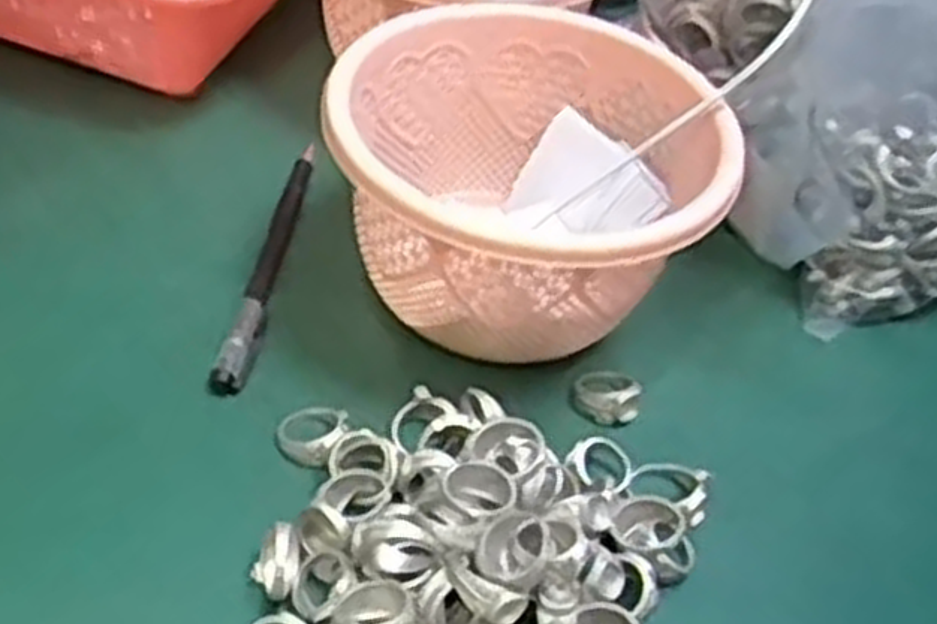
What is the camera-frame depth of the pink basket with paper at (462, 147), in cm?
45.3
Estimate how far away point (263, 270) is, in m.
0.48
